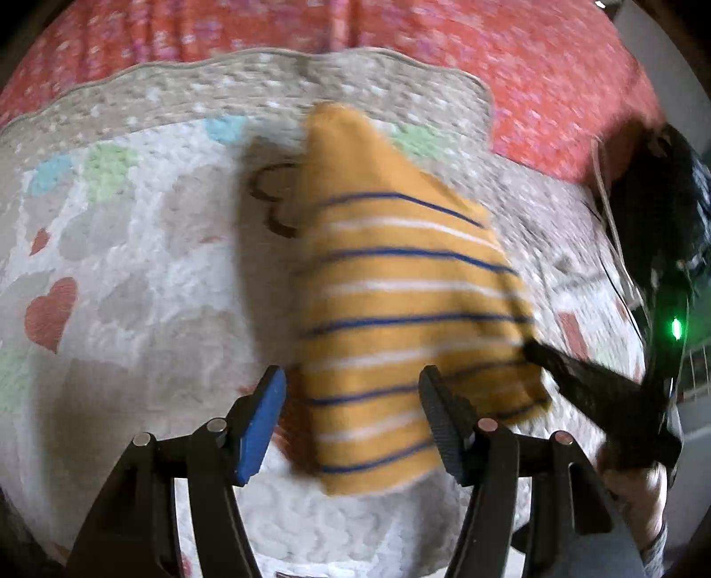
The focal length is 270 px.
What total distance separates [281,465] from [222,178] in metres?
0.273

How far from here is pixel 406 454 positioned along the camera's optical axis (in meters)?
0.133

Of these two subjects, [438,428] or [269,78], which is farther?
[269,78]

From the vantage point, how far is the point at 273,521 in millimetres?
123

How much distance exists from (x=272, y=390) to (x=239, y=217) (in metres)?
0.193

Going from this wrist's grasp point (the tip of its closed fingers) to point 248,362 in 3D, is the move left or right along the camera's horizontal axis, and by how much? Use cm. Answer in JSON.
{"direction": "left", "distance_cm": 7.4}

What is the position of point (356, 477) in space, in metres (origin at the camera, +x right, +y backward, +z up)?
(0.001, -0.122, -0.094)

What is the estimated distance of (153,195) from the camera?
0.747 feet

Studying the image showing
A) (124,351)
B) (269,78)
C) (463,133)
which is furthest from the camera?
(463,133)

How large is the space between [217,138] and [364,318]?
0.284m

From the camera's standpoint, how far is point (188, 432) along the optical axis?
141mm

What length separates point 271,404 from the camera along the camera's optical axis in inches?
3.67

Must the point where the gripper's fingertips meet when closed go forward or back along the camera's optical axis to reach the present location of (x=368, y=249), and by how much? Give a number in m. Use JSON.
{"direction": "forward", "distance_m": 0.027}

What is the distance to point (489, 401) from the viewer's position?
163 mm

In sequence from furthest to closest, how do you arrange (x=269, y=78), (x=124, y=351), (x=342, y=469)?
(x=269, y=78) → (x=124, y=351) → (x=342, y=469)

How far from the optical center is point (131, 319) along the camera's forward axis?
0.169 meters

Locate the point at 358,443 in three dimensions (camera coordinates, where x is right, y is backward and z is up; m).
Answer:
(0.002, -0.128, -0.074)

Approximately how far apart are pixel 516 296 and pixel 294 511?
226 mm

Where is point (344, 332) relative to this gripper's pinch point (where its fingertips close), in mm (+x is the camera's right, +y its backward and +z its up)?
(-6, -13, 17)

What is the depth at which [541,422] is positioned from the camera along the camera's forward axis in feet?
0.639

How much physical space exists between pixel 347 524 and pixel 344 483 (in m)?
0.045

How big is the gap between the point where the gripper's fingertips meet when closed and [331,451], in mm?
47

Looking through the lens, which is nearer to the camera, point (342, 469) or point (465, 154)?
point (342, 469)

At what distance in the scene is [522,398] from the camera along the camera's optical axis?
165 mm

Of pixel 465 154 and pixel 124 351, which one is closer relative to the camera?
pixel 124 351

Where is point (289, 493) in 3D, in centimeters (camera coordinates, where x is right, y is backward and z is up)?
(-4.0, -13.5, -12.0)

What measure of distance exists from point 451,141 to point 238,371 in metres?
0.387
